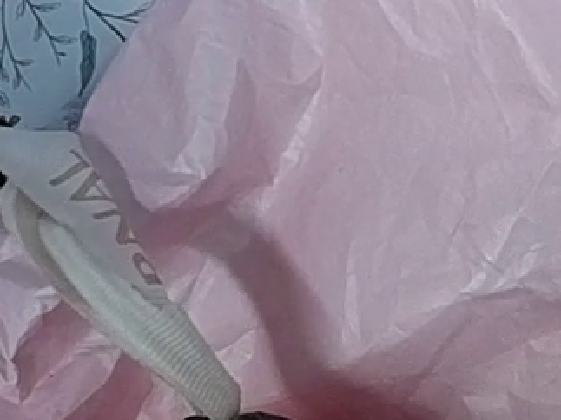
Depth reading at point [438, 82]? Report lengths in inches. 4
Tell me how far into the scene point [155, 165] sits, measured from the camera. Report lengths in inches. 5
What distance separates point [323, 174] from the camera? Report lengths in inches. 5
